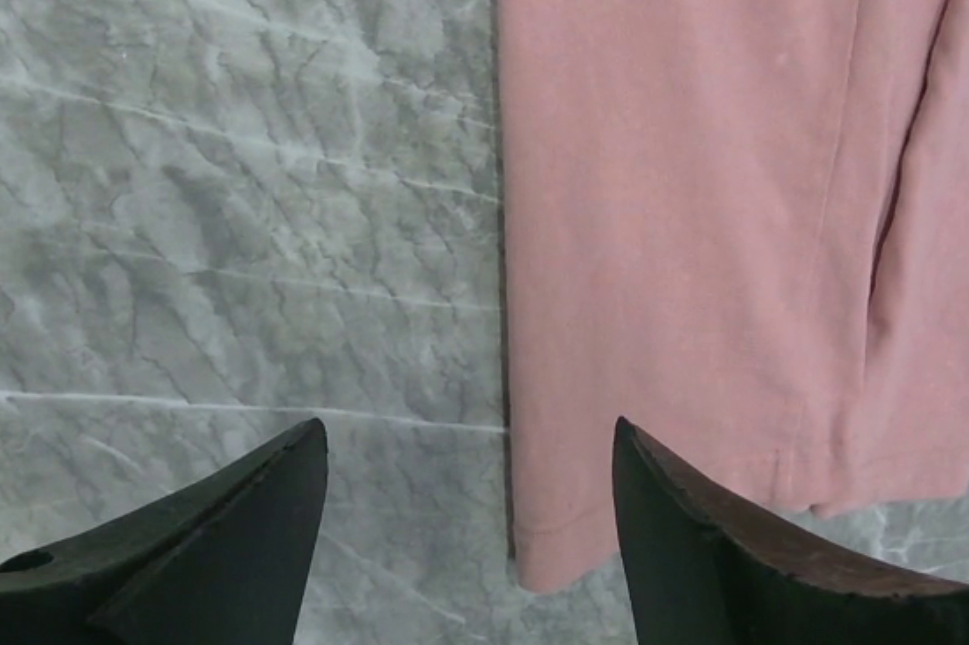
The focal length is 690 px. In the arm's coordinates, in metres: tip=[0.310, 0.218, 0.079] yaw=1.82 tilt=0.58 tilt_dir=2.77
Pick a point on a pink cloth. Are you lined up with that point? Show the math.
Pink cloth: pixel (771, 134)
Spot straight below the gripper: (394, 327)
Offset right in the image: about 0.124 m
Offset up in the image: about 0.051 m
Image right, in the arm's axes = (cos(yaw), sin(yaw)) = (cos(1.82), sin(1.82)) = (-0.247, 0.969)
Image up, in the arm's axes = (-sin(yaw), cos(yaw)) = (-0.969, -0.247)
Move = offset right * image right + offset up * image up = 0.124 * (-0.247, 0.969) + 0.051 * (-0.969, -0.247) = (-0.080, 0.108) m
Goal = tip + move = (0.310, 0.218) + (-0.080, 0.108) = (0.230, 0.326) m
Distance to move = sqrt((-0.080)^2 + 0.108^2) = 0.134 m
Lined up (within 0.02 m)? 0.134 >= 0.02, so no
